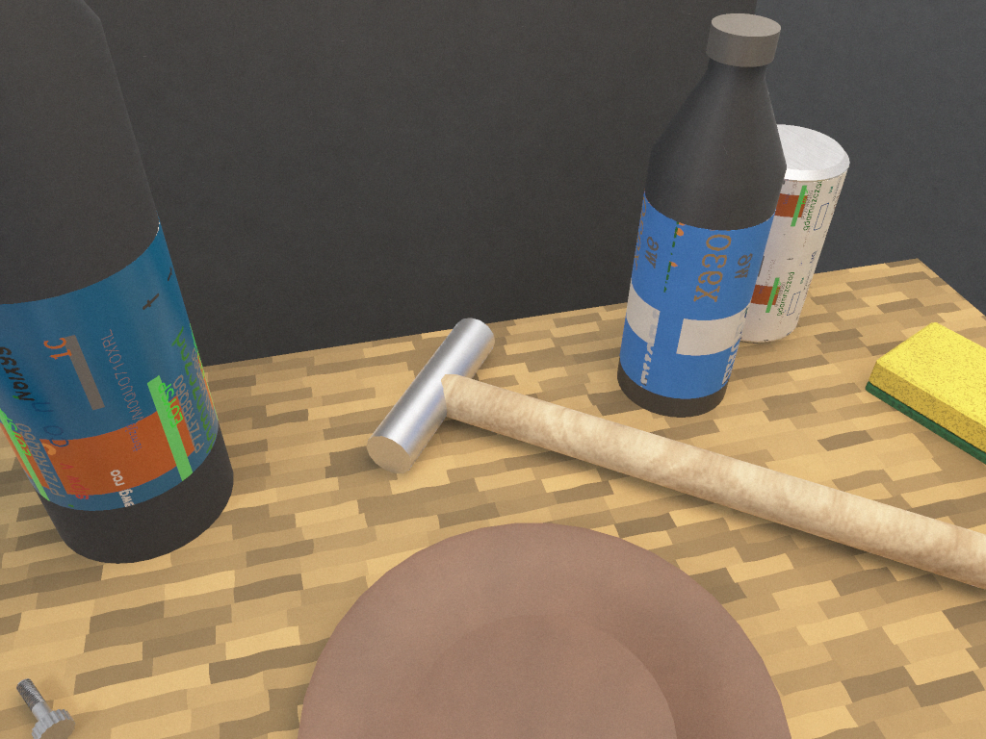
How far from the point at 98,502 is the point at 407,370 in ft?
0.64

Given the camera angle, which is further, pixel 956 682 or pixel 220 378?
pixel 220 378

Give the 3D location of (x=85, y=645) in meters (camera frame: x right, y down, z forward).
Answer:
(-0.180, 0.122, 0.361)

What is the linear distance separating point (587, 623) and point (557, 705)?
42 mm

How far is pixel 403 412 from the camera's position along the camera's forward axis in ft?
1.43

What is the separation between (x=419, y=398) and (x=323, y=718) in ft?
0.57

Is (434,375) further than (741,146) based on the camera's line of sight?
Yes

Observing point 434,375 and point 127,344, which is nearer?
point 127,344

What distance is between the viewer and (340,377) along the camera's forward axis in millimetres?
496

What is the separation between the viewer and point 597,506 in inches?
16.67

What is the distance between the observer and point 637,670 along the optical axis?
1.152 feet

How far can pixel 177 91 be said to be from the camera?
68.7 cm

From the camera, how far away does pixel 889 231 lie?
2204 millimetres

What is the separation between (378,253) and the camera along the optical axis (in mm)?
840

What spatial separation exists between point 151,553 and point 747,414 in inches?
12.98

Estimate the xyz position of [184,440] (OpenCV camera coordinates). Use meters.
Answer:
(-0.140, 0.032, 0.372)

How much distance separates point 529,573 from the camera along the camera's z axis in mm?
379
